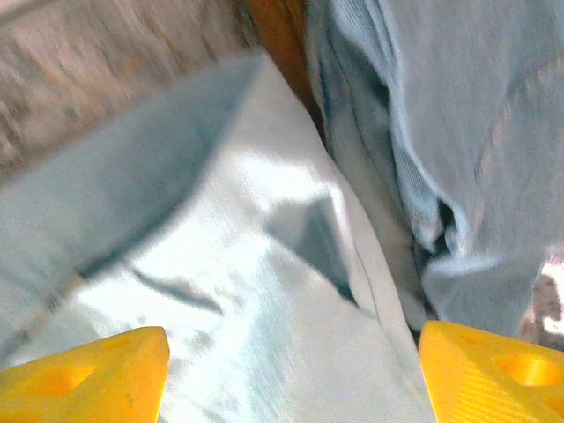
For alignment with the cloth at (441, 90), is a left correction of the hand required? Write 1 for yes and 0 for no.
0

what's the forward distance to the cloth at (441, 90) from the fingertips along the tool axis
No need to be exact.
Still 103 millimetres.

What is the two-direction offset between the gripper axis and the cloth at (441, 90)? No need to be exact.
Move the gripper 71 millimetres right and 54 millimetres up.

